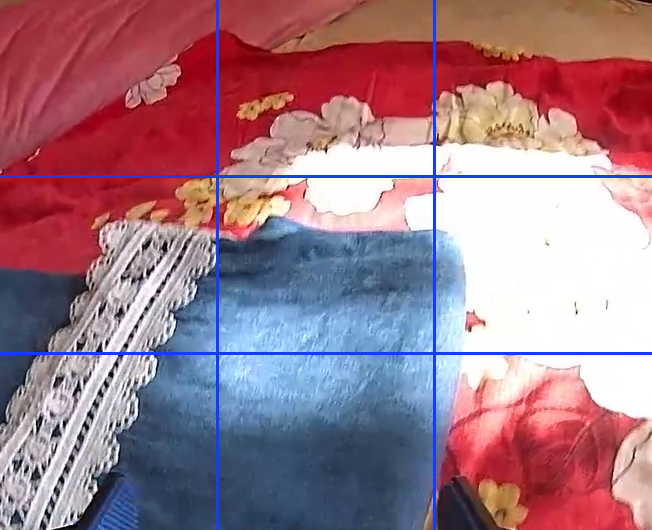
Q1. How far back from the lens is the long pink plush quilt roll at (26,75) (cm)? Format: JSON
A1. {"result_cm": 52.3}

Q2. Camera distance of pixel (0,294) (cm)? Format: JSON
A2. {"result_cm": 25.5}

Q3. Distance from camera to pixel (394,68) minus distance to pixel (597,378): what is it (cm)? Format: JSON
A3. {"result_cm": 29.5}

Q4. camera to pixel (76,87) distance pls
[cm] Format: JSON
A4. {"result_cm": 56.4}

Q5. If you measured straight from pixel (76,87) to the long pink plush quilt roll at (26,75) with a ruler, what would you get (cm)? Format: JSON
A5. {"result_cm": 6.9}

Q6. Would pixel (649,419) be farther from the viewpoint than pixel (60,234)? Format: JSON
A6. {"result": false}

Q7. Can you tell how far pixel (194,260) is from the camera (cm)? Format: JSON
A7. {"result_cm": 23.2}

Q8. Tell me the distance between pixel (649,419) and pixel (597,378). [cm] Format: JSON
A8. {"result_cm": 2.8}

